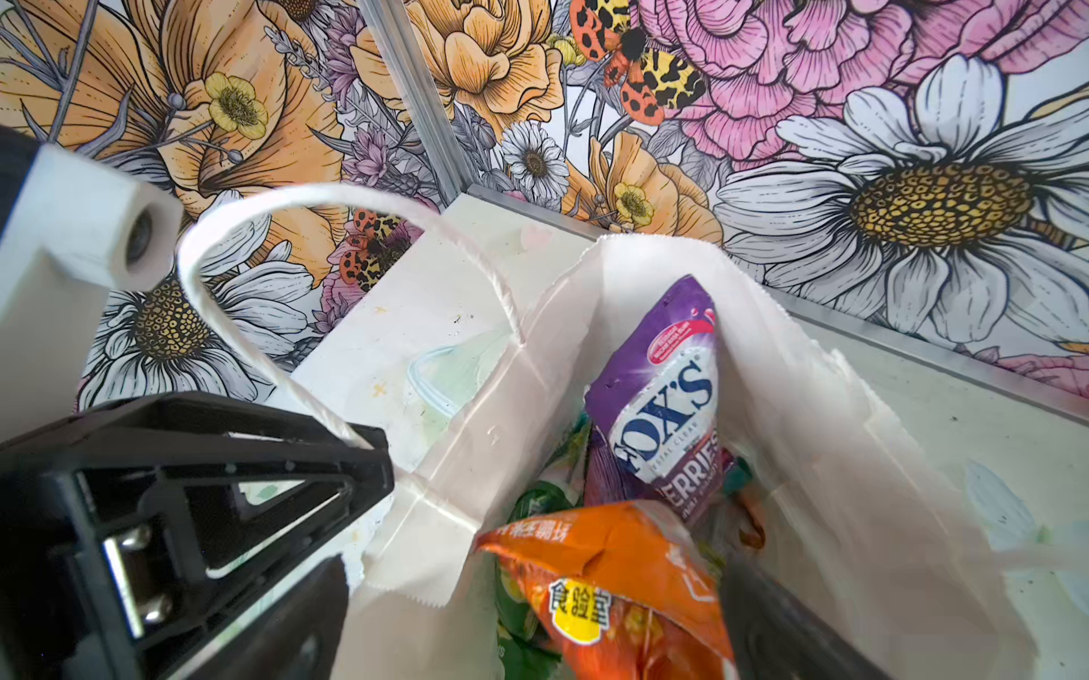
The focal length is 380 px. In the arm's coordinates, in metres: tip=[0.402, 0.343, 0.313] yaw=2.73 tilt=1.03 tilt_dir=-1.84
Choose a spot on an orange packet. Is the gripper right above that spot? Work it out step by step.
Orange packet: pixel (619, 547)
Spot straight below the gripper: (572, 590)
Offset right in the image ≈ 0.021 m
Offset up in the image ≈ 0.014 m
Image right, in the arm's axes = (cos(yaw), sin(yaw)) = (cos(2.73), sin(2.73)) = (-0.916, 0.400)
Image up, in the arm's axes = (-sin(yaw), cos(yaw)) = (-0.400, -0.916)
Move = offset right × image right + offset up × image up = 0.021 × (-0.916, 0.400) + 0.014 × (-0.400, -0.916) = (-0.025, -0.004) m
Goal = tip + move = (0.402, 0.343) + (-0.025, -0.004) = (0.377, 0.339) m
Distance to move = √((-0.025)² + (-0.004)²) = 0.025 m
Lined up (within 0.02 m)? 0.025 ≥ 0.02, so no
